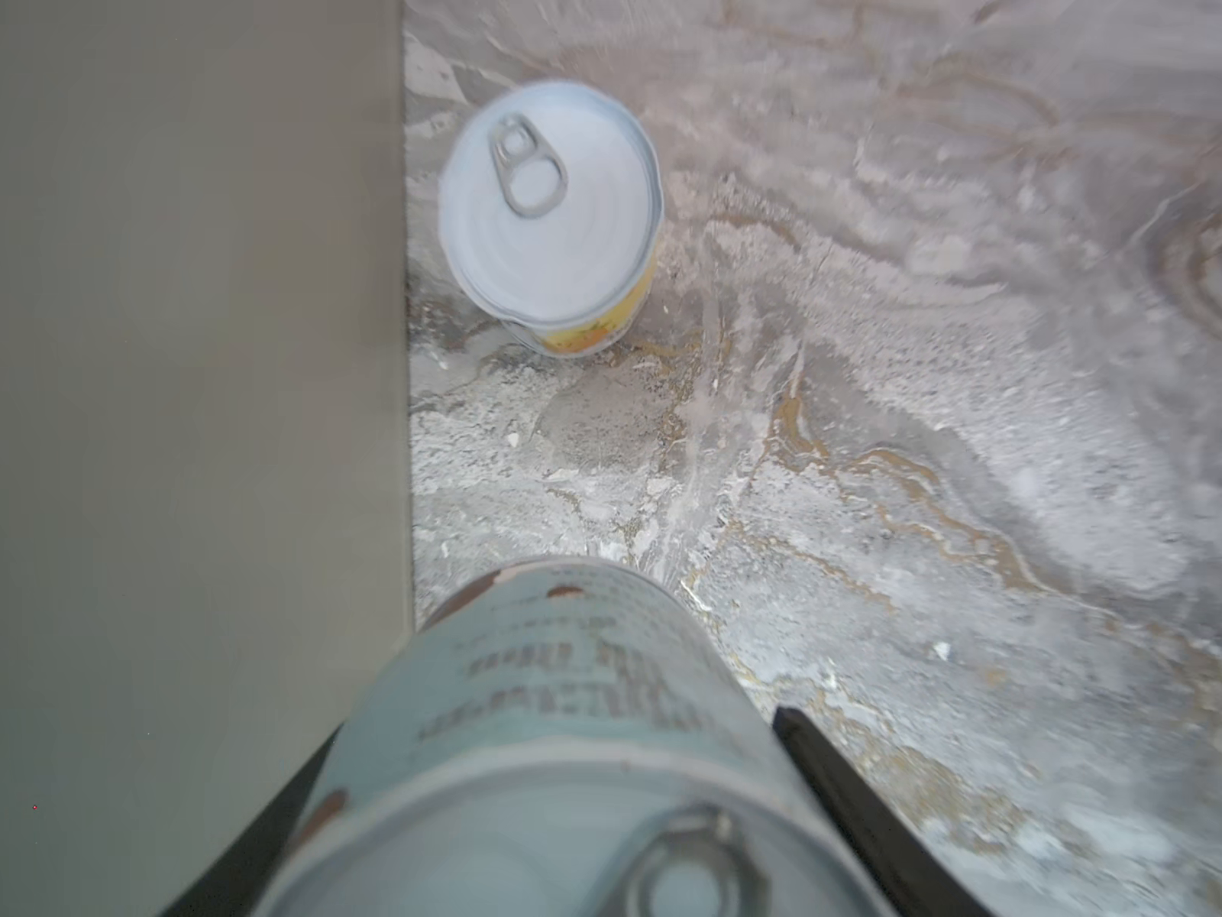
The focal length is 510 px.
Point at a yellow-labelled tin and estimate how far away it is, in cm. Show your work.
Position in the image: (549, 215)
Edges: (437, 197), (656, 235)
Apparent size = sqrt((656 - 437)^2 + (235 - 197)^2) = 222 px
Real size ≈ 7.5 cm
Distance from the camera = focal length * real size / apparent size = 510 * 7.5 / 222 = 17.2 cm
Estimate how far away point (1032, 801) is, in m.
0.209
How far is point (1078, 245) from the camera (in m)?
0.202
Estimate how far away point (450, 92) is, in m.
0.236
